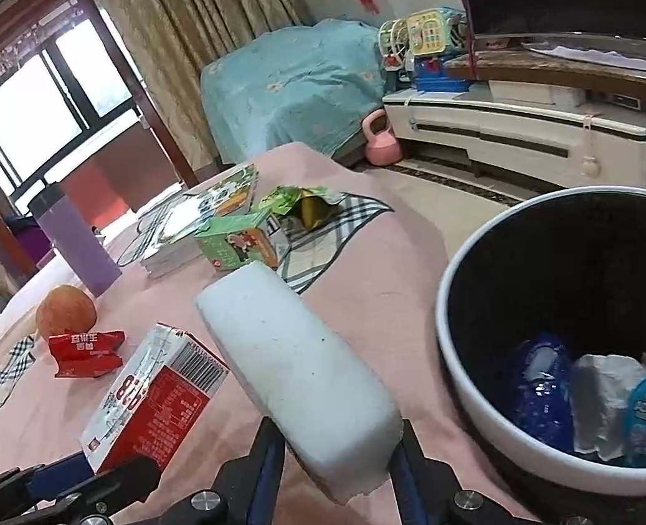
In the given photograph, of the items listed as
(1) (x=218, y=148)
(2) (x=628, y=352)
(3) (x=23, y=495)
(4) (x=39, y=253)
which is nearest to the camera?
(3) (x=23, y=495)

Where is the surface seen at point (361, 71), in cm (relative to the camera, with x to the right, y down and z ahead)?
(16.0, -86.1, 156.3)

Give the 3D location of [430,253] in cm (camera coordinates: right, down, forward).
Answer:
(8.5, -0.9, 29.6)

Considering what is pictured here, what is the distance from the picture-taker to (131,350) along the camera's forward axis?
34.2 cm

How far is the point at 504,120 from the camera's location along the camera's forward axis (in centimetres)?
104.1

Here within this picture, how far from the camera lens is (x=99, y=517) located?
59 mm

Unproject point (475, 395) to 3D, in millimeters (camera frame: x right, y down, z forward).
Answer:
(61, 51, 137)

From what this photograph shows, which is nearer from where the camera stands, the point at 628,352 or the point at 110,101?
the point at 628,352

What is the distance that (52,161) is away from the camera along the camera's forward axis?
312.2 centimetres

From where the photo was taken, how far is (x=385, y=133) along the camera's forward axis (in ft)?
5.528

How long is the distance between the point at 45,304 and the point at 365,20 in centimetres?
194.5

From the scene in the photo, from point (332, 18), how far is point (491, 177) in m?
1.496

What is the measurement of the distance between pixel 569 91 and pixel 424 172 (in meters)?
0.767

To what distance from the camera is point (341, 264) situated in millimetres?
300

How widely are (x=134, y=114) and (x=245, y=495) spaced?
4.128 meters

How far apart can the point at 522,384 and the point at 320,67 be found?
169.8 cm

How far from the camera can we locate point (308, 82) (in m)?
1.598

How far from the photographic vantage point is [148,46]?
193.6 centimetres

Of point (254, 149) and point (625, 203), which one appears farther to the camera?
point (254, 149)

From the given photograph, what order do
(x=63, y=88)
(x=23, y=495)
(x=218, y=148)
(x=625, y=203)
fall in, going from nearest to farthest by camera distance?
(x=23, y=495)
(x=625, y=203)
(x=218, y=148)
(x=63, y=88)

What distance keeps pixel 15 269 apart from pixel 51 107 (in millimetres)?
1967

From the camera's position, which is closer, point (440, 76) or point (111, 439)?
point (111, 439)

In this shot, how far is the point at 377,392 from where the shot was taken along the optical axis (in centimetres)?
9.0
